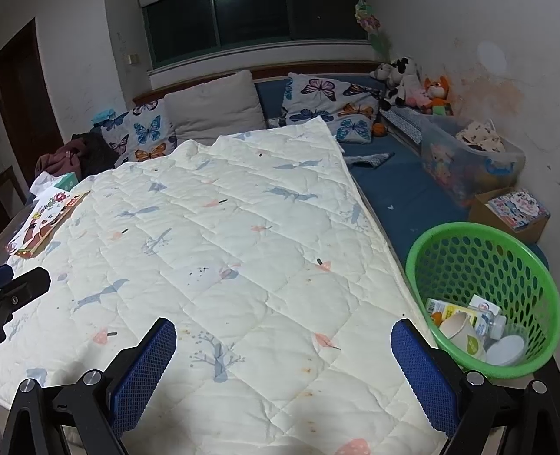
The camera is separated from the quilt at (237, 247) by 337 mm.
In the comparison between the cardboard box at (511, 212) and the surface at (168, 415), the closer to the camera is the surface at (168, 415).
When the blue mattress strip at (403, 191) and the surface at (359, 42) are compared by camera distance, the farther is the surface at (359, 42).
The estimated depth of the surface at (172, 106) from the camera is 1520 mm.
